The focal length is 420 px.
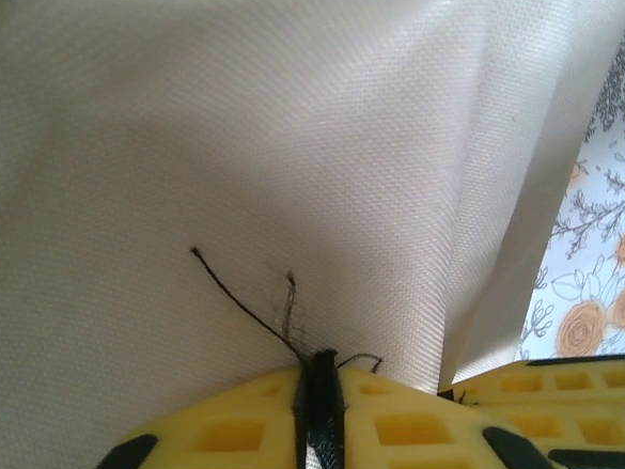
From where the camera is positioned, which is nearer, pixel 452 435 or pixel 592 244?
pixel 452 435

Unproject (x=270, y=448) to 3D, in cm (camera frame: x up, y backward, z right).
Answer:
(-3.1, -6.0, -0.6)

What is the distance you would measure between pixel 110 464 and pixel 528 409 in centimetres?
8.9

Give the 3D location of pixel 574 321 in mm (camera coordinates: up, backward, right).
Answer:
(-47, -225, 143)

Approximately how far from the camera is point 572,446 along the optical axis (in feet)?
0.274

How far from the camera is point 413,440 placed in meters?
0.070

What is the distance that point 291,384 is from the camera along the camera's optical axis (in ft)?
0.267

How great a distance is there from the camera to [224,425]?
70 mm

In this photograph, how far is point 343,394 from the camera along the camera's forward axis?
77mm

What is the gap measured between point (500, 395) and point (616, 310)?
183 millimetres

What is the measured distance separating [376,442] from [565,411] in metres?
0.059

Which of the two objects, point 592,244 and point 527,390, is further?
point 592,244

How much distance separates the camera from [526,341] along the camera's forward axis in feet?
0.696

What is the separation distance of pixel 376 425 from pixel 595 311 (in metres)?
0.221

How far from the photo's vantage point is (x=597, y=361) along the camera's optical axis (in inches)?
4.42

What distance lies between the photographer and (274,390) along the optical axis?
78 mm

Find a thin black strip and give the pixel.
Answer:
[323, 389]

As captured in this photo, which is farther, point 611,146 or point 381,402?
point 611,146
